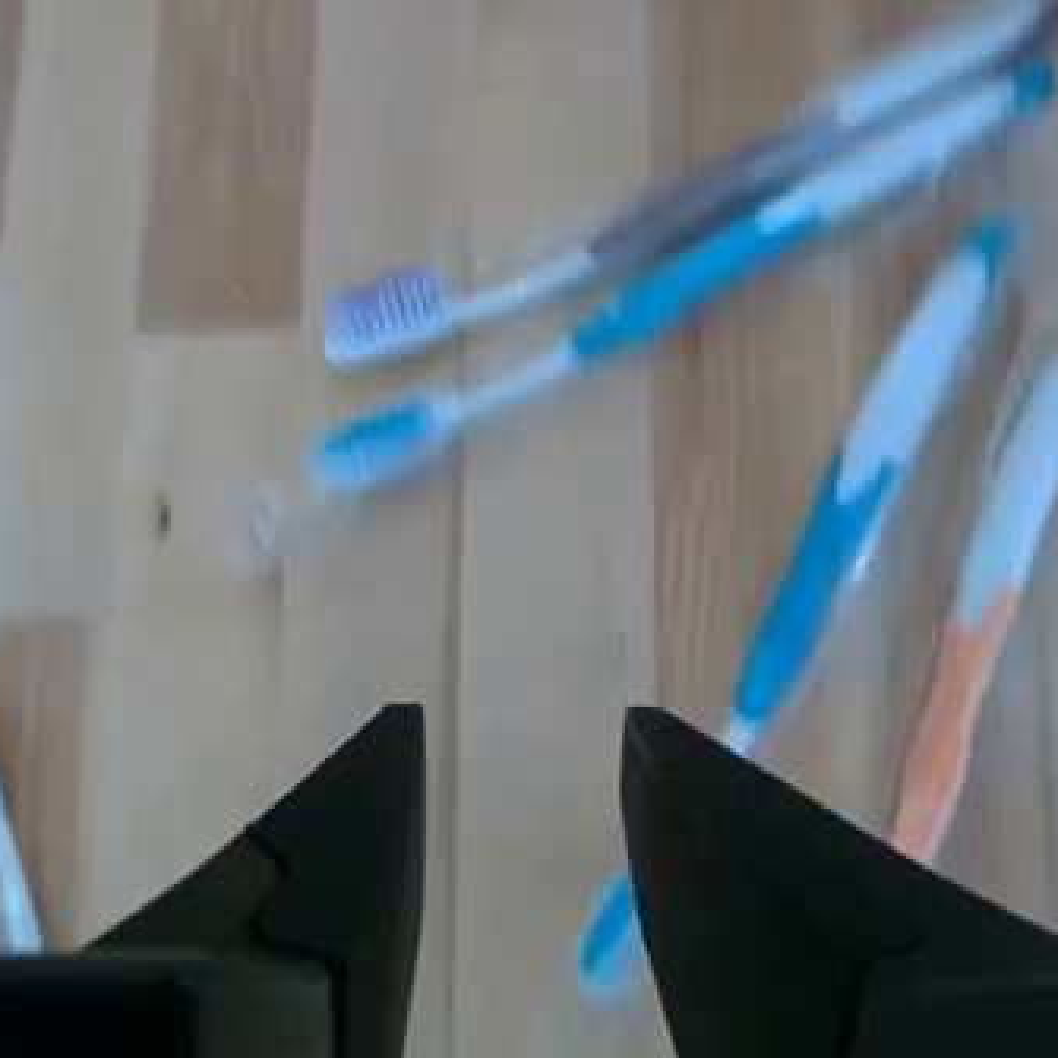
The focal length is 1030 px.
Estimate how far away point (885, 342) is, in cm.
22.5
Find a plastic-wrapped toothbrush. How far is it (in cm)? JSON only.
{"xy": [380, 446], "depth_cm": 23.5}
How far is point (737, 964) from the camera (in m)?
0.073
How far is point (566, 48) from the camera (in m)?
0.255
